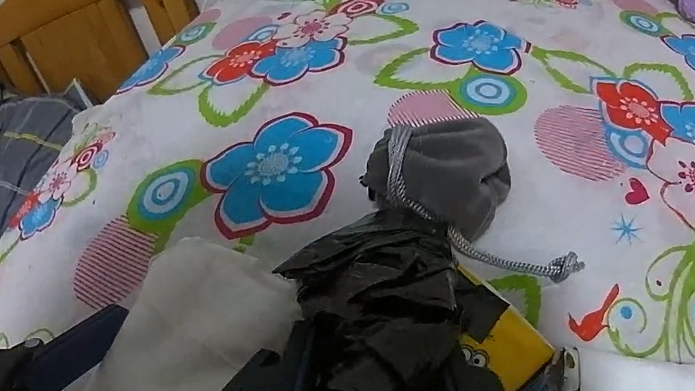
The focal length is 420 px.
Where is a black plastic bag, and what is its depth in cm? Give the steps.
Pixel: (376, 283)
Opposite edges: (313, 345), (457, 309)
Size in pixels = sqrt((457 - 313)^2 + (345 - 309)^2) = 148 px
Real size: about 3.8 cm
Distance = focal length * real size / size in pixels = 420 * 3.8 / 148 = 10.8 cm
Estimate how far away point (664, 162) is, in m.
0.195
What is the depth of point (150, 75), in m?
0.336
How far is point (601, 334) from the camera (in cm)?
14.5
